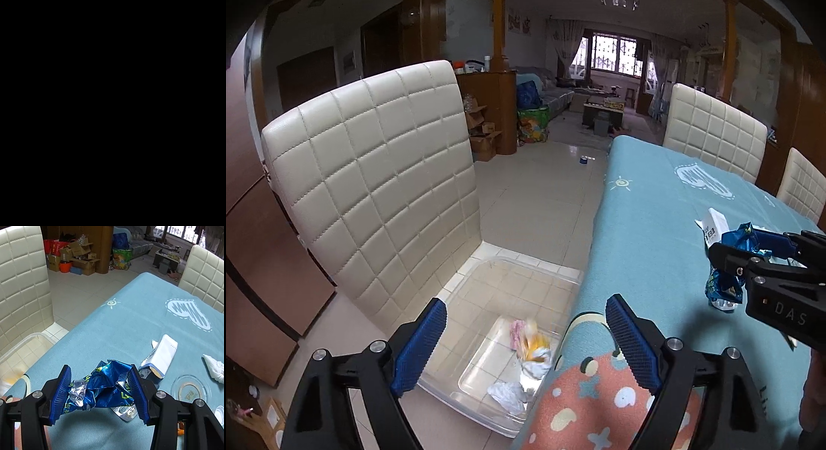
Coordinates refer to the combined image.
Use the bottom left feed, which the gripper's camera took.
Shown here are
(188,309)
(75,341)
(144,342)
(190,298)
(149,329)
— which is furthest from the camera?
(190,298)

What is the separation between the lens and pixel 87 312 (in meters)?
1.445

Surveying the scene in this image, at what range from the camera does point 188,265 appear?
476 millimetres

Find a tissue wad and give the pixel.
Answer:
(216, 369)

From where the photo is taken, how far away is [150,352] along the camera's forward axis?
0.240 meters

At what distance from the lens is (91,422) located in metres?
0.151

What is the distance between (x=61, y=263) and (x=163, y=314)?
2201 millimetres

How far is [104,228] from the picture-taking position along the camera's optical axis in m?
1.549

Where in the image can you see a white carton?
(161,355)

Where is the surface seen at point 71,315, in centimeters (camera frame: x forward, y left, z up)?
(138.1, 42.2, 23.7)

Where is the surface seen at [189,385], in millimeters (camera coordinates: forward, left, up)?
(206, -139, -84)

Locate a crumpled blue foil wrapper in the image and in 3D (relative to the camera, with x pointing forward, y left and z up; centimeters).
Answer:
(106, 386), at (9.7, 0.4, -3.6)

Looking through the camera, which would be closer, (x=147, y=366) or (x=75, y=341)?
(x=147, y=366)

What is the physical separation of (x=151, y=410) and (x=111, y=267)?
8.470 ft

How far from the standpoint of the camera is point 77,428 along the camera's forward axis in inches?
5.60

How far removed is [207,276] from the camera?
0.452 meters

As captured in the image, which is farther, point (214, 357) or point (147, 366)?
point (214, 357)

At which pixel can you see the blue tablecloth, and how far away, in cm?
(132,331), 26.9 cm

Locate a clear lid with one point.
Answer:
[190, 391]

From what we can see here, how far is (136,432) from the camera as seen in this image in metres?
0.150

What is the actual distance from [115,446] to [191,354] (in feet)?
0.741

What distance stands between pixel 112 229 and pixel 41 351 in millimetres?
2056
